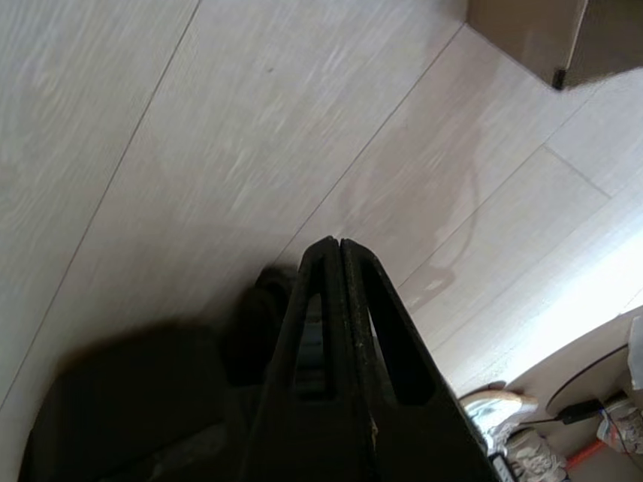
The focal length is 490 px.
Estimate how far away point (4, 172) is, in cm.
38.3
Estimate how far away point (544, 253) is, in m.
0.68
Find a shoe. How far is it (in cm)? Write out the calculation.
Location: (624, 430)
Edges: (604, 407), (642, 454)
Size in pixels = sqrt((642 - 604)^2 + (454 - 407)^2) = 60 px
True size ≈ 15.6 cm
Distance from the camera = focal length * true size / size in pixels = 490 * 15.6 / 60 = 127.4 cm
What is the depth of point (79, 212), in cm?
42.7
